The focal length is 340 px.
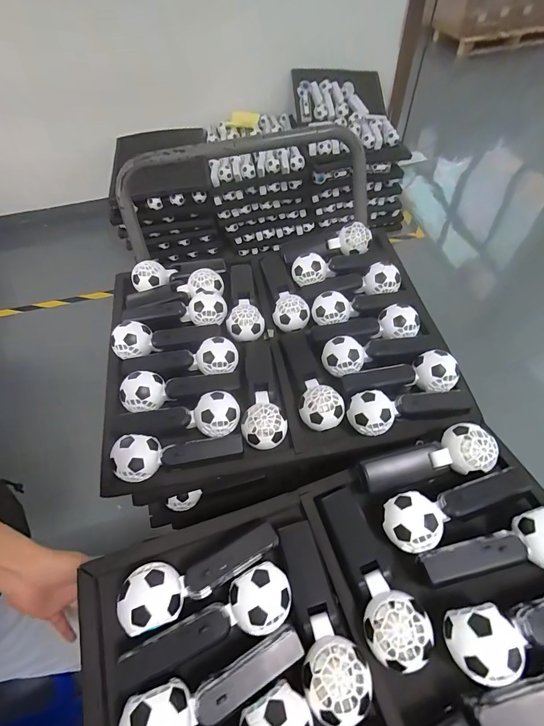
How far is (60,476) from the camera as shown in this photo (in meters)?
1.705

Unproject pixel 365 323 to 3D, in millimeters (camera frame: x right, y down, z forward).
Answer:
(151, -64, 553)

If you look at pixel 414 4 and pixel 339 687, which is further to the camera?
pixel 414 4

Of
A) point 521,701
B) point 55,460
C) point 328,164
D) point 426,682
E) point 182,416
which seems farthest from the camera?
point 55,460

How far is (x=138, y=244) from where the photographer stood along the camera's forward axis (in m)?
0.650

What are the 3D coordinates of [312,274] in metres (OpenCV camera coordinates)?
(0.073, -0.159, 0.618)

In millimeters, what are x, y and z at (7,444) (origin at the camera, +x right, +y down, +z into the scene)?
(-1283, 394, 1654)

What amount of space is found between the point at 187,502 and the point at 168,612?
0.717 feet

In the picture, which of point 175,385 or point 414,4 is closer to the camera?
point 175,385

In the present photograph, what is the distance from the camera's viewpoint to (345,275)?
2.034 ft

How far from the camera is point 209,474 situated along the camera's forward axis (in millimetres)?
479

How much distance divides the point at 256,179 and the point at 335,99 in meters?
0.758

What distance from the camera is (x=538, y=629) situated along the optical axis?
1.048ft

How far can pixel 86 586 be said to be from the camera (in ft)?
1.246

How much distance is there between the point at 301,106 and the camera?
5.915 ft

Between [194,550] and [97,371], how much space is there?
156.5cm

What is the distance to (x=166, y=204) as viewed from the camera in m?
1.484

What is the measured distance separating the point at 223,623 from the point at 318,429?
24.6cm

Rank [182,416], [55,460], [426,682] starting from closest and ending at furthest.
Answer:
1. [426,682]
2. [182,416]
3. [55,460]

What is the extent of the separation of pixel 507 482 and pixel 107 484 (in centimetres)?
49.8

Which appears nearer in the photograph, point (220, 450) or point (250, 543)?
point (250, 543)

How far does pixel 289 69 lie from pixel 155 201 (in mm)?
1068

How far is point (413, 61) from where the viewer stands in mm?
1853
